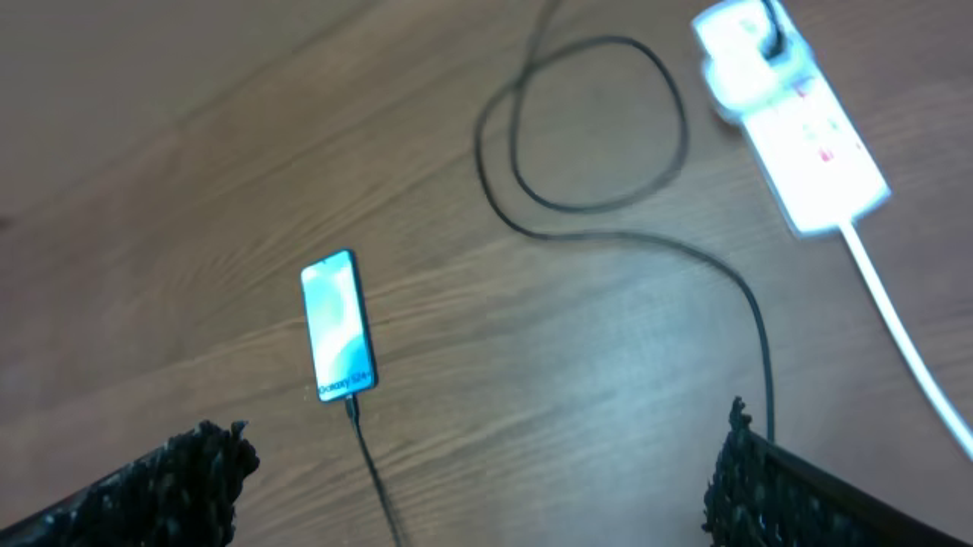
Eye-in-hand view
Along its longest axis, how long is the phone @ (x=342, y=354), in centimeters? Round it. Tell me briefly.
In real life, the phone @ (x=342, y=354) is about 16 centimeters long.
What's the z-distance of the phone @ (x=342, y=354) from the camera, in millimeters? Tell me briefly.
Measured from the camera, the phone @ (x=342, y=354) is 534 millimeters away.
